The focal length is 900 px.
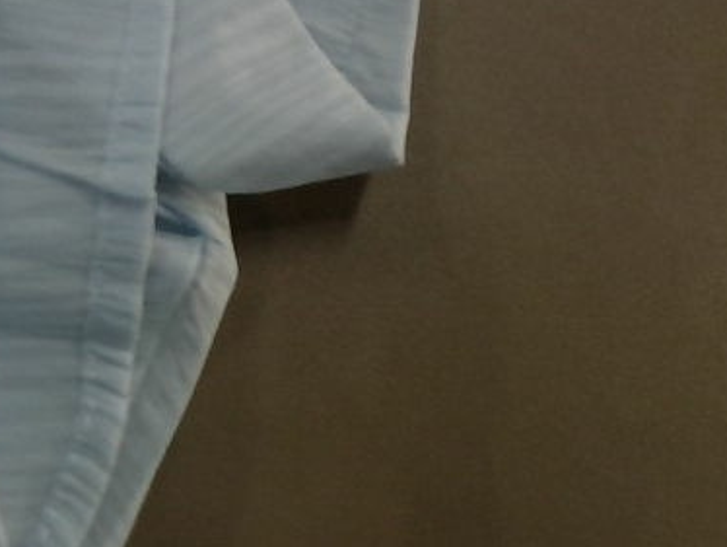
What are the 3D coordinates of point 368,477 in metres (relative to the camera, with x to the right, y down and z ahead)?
(0.001, 0.042, 0.184)

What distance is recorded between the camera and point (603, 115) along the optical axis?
0.217m

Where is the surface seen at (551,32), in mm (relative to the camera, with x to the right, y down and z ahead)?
(44, -57, 216)

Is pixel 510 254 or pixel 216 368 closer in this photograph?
pixel 216 368

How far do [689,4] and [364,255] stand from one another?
0.364 feet

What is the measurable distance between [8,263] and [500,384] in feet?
0.344

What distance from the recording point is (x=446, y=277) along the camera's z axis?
7.75 inches

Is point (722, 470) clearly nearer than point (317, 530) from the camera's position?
No

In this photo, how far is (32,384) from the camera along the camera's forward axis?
16.3 cm

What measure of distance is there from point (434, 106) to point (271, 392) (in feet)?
0.242

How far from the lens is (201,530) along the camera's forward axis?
171 mm

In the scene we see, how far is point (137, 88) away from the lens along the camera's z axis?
0.568ft

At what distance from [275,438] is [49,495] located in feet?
0.144

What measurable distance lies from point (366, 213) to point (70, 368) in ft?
0.226

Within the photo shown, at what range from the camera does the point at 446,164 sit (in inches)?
7.92

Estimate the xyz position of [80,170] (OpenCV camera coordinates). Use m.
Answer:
(-0.054, -0.020, 0.169)

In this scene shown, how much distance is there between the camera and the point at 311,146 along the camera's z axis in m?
0.177

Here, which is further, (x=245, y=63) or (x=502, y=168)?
(x=502, y=168)

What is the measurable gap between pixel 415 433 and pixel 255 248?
0.168ft

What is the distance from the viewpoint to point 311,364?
184 millimetres

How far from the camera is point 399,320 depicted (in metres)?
0.192
